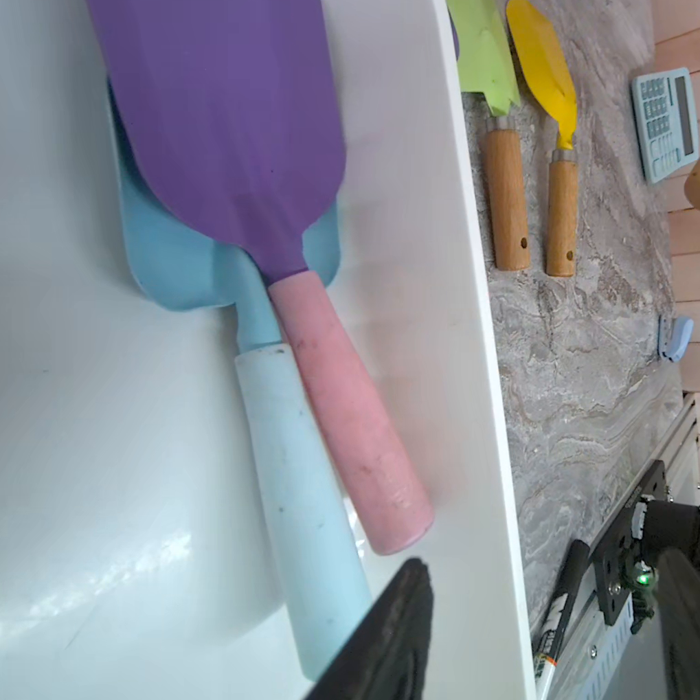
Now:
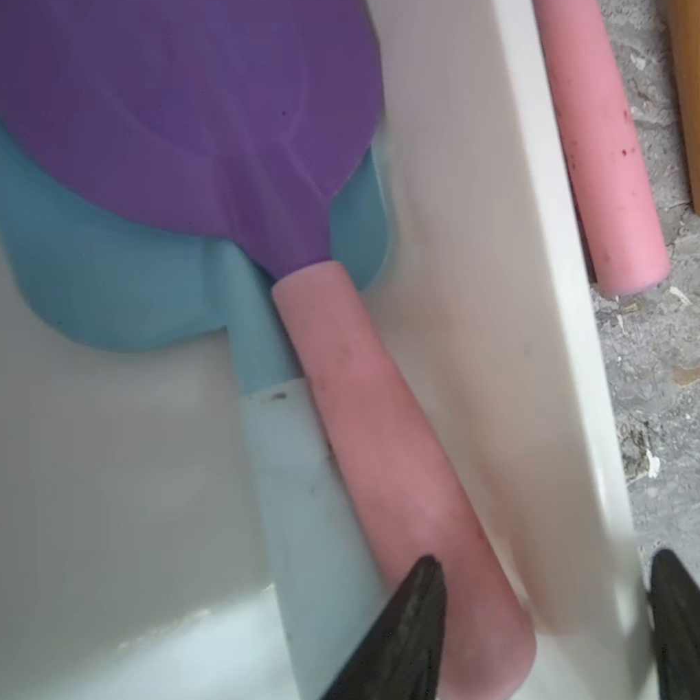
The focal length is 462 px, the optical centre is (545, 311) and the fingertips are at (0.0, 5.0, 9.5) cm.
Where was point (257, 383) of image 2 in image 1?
[262, 342]
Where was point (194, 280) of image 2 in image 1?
[206, 270]
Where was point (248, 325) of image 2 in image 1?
[257, 305]
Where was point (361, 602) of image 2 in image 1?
[329, 486]
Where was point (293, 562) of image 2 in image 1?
[288, 458]
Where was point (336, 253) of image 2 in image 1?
[308, 266]
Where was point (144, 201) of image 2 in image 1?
[201, 218]
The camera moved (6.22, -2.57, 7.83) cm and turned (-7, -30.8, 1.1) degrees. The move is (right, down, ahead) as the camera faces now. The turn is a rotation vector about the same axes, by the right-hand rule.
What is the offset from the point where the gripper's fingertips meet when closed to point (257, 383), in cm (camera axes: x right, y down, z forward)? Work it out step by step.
Match in image 1: (262, 342)
Lens distortion: small
Without the rotation = (262, 342) rotated by (7, 30.8, -1.1) degrees = (540, 286)
Shift in x = 540 - 257 = 283 px
Pixels from centre = 540 - 545 = -5 px
Depth = (focal length · move right - pixels from centre · move ahead) / shift = (462 · 6.22 - (-5) · 7.83) / 283 = (2873.64 - (-39.15)) / 283 = 2912.79 / 283 = 10.3 cm
Right of the camera = (x - centre x) · depth / focal length = (257 - 545) · 10.3 / 462 = -6.4 cm
Down from the camera = (y - centre y) · depth / focal length = (383 - 311) · 10.3 / 462 = 1.6 cm
Offset = (right, down, depth) - fingertips = (-6.4, 1.6, 10.3) - (0.0, 5.0, 9.5) = (-6.4, -3.4, 0.8) cm
Would closing now pinch that exact spot? no
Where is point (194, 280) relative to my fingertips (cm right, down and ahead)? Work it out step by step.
Match in image 1: (206, 270)
Lens distortion: small
Without the rotation = (206, 270) rotated by (7, 30.8, -1.1) degrees = (498, 228)
Shift in x = 498 - 194 = 304 px
Pixels from centre = 498 - 545 = -47 px
Depth = (focal length · move right - pixels from centre · move ahead) / shift = (462 · 6.22 - (-47) · 7.83) / 304 = (2873.64 - (-368.01)) / 304 = 3241.65 / 304 = 10.7 cm
Right of the camera = (x - centre x) · depth / focal length = (194 - 545) · 10.7 / 462 = -8.1 cm
Down from the camera = (y - centre y) · depth / focal length = (280 - 311) · 10.7 / 462 = -0.7 cm
Offset = (right, down, depth) - fingertips = (-8.1, -0.7, 10.7) - (0.0, 5.0, 9.5) = (-8.1, -5.7, 1.2) cm
Would closing now pinch that exact spot? no
